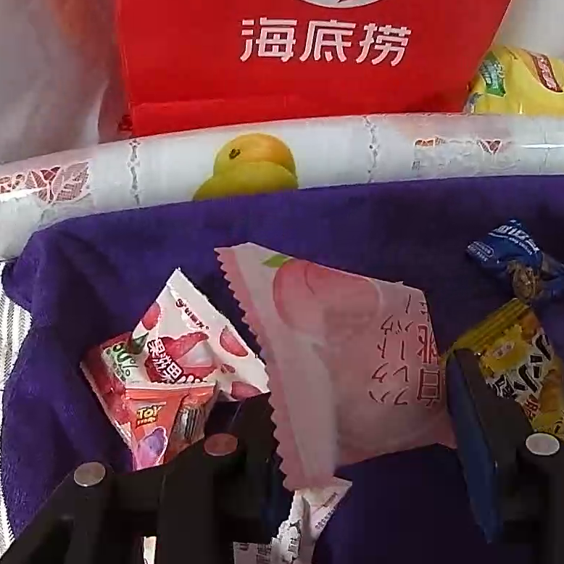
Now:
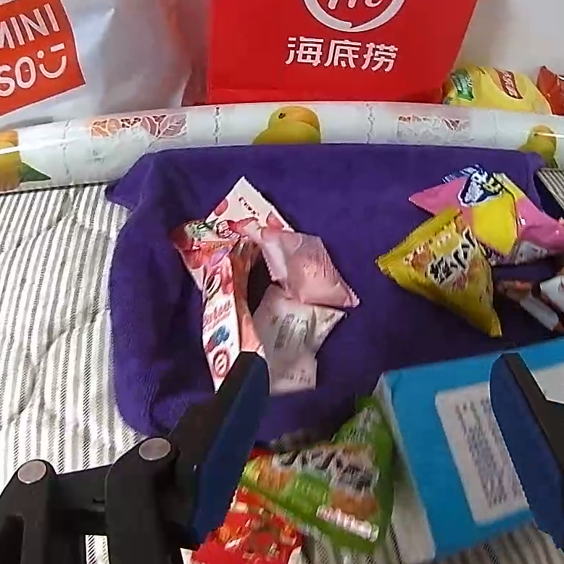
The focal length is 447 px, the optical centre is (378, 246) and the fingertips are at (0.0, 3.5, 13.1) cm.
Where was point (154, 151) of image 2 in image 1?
[49, 224]
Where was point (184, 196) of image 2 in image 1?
[101, 285]
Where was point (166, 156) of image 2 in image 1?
[66, 232]
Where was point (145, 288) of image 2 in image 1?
[48, 469]
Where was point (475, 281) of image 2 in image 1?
[551, 408]
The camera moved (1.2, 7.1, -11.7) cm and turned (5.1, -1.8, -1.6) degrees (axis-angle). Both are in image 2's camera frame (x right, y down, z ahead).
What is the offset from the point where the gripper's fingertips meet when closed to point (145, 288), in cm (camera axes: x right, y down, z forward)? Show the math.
Same point in image 1: (48, 469)
Lens distortion: too large to triangulate
Depth ≈ 22.1 cm
Right of the camera ≈ -12.8 cm
Down from the camera ≈ 2.3 cm
Offset = (right, down, depth) - fingertips = (-12.8, 2.3, 22.1) - (0.0, 3.5, 13.1) = (-12.8, -1.2, 9.0) cm
Between the fingers? no
